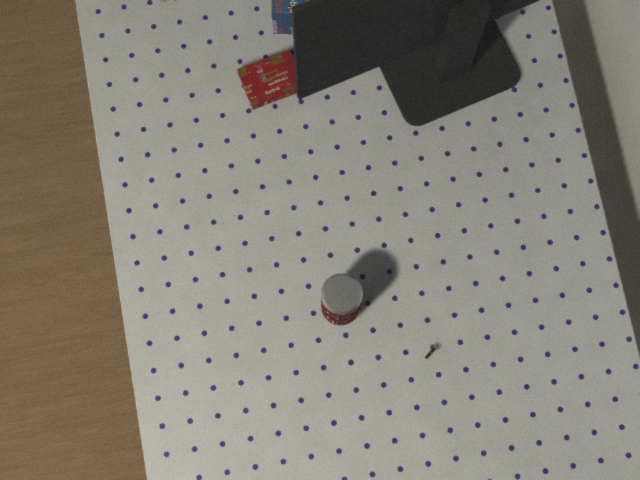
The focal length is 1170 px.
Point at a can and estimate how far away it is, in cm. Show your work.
Position in the image: (341, 299)
Endpoints: (321, 299), (362, 299)
Size in the image = 362 - 321 = 41 px
Real size ~ 6.4 cm
Distance from the camera = focal length * real size / size in the image = 1170 * 6.4 / 41 = 182.6 cm
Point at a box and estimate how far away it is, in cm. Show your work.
Position in the image: (269, 79)
Endpoints: (263, 59), (278, 99)
Size in the image = sqrt((278 - 263)**2 + (99 - 59)**2) = 43 px
Real size ~ 7.7 cm
Distance from the camera = focal length * real size / size in the image = 1170 * 7.7 / 43 = 209.5 cm
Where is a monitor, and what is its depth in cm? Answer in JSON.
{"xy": [398, 32], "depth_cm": 178.1}
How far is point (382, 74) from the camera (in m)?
2.04
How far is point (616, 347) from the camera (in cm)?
193.7
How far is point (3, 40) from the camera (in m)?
2.71
